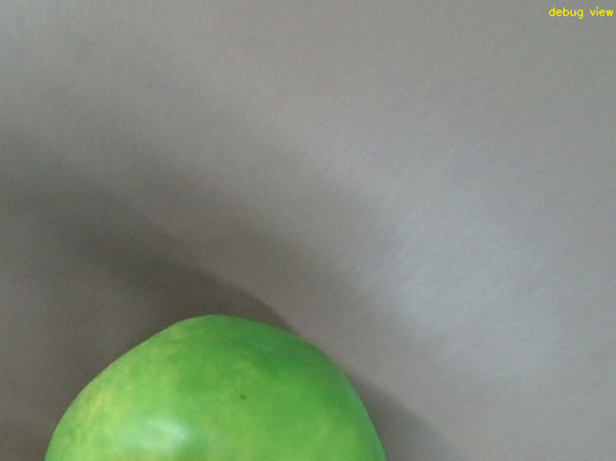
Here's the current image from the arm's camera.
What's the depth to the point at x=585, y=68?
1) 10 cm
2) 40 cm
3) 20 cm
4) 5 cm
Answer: 3)
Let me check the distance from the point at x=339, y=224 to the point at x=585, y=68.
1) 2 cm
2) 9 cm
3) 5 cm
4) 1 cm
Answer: 2)
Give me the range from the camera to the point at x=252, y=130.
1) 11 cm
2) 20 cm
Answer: 2)
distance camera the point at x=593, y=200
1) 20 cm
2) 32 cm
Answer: 1)
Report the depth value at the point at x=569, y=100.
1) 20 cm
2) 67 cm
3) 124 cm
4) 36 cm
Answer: 1)
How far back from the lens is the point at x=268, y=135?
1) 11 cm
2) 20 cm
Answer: 2)
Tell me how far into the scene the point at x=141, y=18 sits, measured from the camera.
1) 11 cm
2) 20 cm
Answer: 2)
